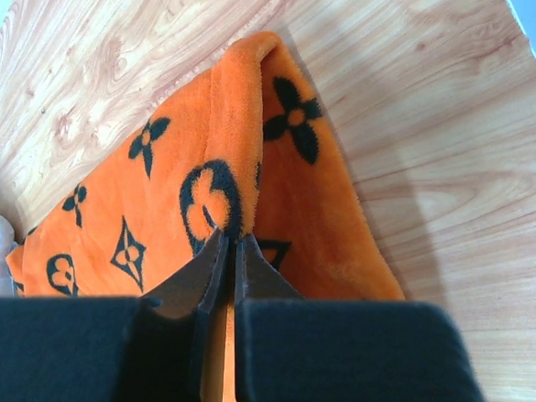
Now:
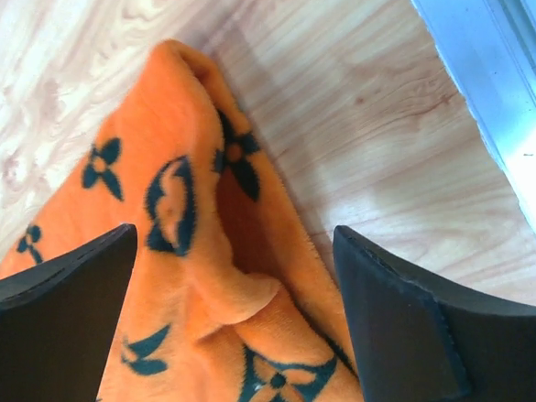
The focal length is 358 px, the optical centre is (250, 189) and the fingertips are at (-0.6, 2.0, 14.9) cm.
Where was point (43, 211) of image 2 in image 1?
[92, 173]
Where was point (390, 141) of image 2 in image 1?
[449, 85]
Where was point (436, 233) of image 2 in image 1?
[488, 176]
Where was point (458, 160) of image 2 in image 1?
[516, 101]
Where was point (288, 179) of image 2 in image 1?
[337, 128]
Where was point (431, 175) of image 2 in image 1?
[487, 117]
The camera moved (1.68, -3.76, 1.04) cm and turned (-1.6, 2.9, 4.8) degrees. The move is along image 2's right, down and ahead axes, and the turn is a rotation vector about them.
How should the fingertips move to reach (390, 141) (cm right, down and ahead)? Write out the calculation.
Same point in image 1: (449, 85)
Lens distortion: small
Corrected for the turn = (449, 85) rotated by (1.6, -2.9, -4.8) degrees = (418, 62)
Shift in y = 62 - 141 = -79 px
Pixels from centre = 62 - 189 = -127 px
Depth = (focal length * move down - pixels from centre * move ahead) / shift = (358 * (-3.76) - (-127) * 1.04) / (-79) = (-1346.08 - (-132.08)) / (-79) = -1214 / (-79) = 15.4 cm
Right of the camera = (x - centre x) * depth / focal length = (390 - 250) * 15.4 / 358 = 6.0 cm
Down from the camera = (y - centre y) * depth / focal length = (141 - 189) * 15.4 / 358 = -2.1 cm
From the fingertips = (right, down, depth) - fingertips = (6.0, -2.1, 15.4) - (-0.6, 2.0, 14.9) = (6.6, -4.1, 0.5) cm
Would the fingertips close on that exact spot? no
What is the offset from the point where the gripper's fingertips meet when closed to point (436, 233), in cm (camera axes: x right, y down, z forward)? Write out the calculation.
Same point in image 1: (488, 176)
Lens distortion: small
Corrected for the turn = (488, 176) rotated by (1.6, -2.9, -4.8) degrees = (461, 148)
Shift in y = 148 - 233 = -85 px
Pixels from centre = 148 - 189 = -41 px
Depth = (focal length * move down - pixels from centre * move ahead) / shift = (358 * (-3.76) - (-41) * 1.04) / (-85) = (-1346.08 - (-42.64)) / (-85) = -1303.44 / (-85) = 15.3 cm
Right of the camera = (x - centre x) * depth / focal length = (436 - 250) * 15.3 / 358 = 7.9 cm
Down from the camera = (y - centre y) * depth / focal length = (233 - 189) * 15.3 / 358 = 1.9 cm
From the fingertips = (right, down, depth) - fingertips = (7.9, 1.9, 15.3) - (-0.6, 2.0, 14.9) = (8.5, -0.1, 0.4) cm
Would the fingertips close on that exact spot? no
